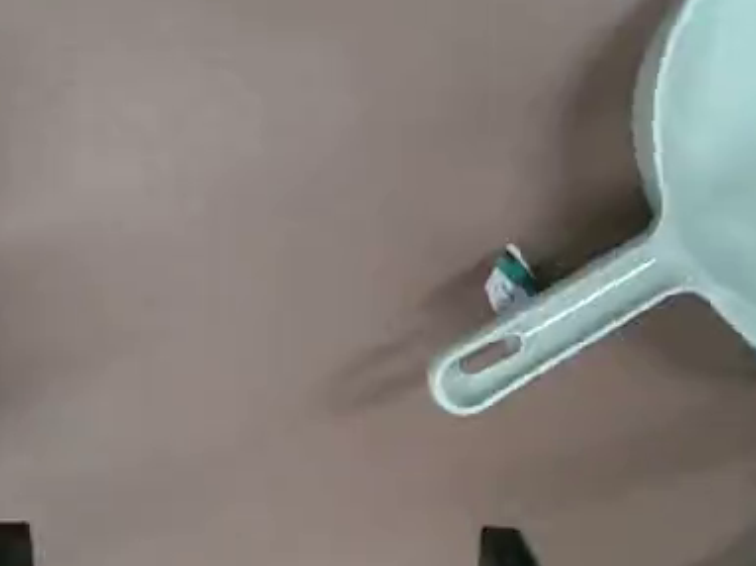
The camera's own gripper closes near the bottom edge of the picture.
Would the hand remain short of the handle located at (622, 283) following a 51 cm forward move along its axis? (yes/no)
no
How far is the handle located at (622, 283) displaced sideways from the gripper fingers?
right: 15.9 cm
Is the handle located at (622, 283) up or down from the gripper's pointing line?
up
